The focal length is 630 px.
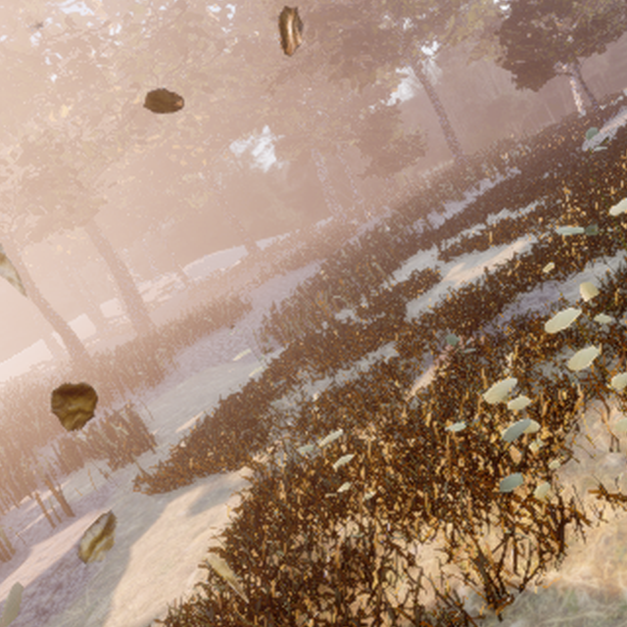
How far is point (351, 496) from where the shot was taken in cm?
864

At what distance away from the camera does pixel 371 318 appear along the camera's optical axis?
17406mm

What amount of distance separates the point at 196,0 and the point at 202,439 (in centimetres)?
5472

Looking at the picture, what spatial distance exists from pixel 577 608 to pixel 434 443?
3615 millimetres

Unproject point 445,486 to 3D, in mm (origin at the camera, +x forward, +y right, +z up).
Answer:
(7119, 1497, -1840)

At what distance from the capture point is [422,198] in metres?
35.7

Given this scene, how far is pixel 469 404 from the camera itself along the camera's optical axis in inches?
363

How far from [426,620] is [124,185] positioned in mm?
76481

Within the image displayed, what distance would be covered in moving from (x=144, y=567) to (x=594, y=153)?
1888 cm

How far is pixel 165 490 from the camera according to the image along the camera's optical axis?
14429 millimetres

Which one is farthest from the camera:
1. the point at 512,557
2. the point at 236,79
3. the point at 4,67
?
the point at 236,79

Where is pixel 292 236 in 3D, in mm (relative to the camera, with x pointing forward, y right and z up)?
(70913, -1898, 8974)

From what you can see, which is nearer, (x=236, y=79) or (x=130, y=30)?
(x=130, y=30)

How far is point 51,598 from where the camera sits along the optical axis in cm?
1256

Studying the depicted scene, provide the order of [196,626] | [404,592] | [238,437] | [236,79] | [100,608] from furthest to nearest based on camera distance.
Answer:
1. [236,79]
2. [238,437]
3. [100,608]
4. [196,626]
5. [404,592]

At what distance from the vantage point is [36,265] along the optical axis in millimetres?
69016

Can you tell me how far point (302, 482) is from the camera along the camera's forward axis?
9900 millimetres

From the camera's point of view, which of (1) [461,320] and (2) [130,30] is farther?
(2) [130,30]

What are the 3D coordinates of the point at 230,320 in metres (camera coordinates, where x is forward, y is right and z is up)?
(39.38, -4.60, -0.08)

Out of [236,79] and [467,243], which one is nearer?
[467,243]

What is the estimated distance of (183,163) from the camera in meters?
64.5

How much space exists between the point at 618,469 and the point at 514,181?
21.7 metres

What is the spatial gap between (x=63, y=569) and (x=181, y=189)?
64.9 m
